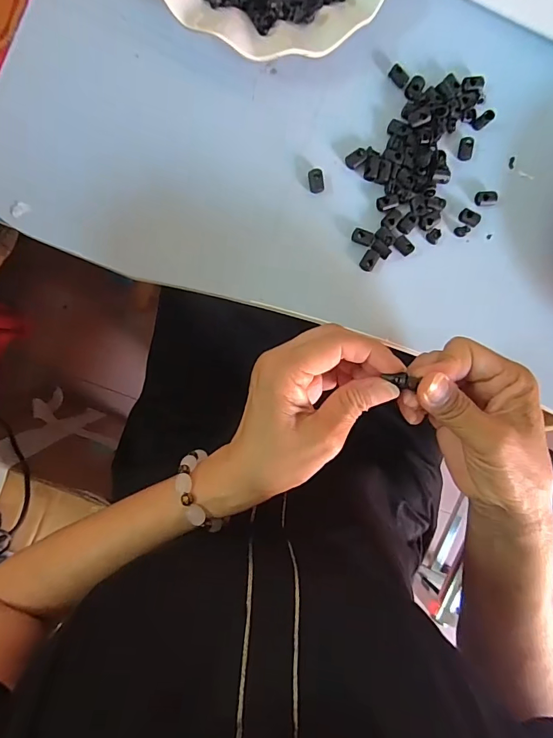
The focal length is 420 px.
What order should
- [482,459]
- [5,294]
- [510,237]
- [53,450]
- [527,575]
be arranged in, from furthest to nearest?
[5,294] > [53,450] > [510,237] > [527,575] > [482,459]

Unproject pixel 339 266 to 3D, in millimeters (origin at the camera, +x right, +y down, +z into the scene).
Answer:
(48, -77, 315)

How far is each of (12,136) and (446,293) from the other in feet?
1.07

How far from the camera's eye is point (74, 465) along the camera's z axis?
0.70m

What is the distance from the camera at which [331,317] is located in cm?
32.1

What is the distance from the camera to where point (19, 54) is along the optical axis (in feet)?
0.88

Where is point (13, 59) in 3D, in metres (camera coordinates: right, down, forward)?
(-0.168, -0.197, 0.266)

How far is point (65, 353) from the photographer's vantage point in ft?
2.93

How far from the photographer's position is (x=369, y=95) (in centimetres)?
31.0

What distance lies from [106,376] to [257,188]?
731 mm

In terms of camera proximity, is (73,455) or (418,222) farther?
(73,455)

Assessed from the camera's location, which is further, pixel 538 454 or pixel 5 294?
pixel 5 294

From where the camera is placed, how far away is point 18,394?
0.86 metres

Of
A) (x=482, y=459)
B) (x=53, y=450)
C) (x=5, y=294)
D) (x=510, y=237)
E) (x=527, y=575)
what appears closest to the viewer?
(x=482, y=459)

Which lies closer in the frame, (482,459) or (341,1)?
(482,459)

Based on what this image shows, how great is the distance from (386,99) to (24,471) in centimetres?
54.9

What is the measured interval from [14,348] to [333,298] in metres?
0.79

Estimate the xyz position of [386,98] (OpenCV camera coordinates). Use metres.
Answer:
(0.082, -0.202, 0.312)

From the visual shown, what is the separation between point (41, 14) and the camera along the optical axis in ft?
0.87

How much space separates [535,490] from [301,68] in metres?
0.32

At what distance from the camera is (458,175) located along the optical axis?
1.066ft

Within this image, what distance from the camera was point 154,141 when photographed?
0.963 ft

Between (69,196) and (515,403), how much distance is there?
0.32 metres
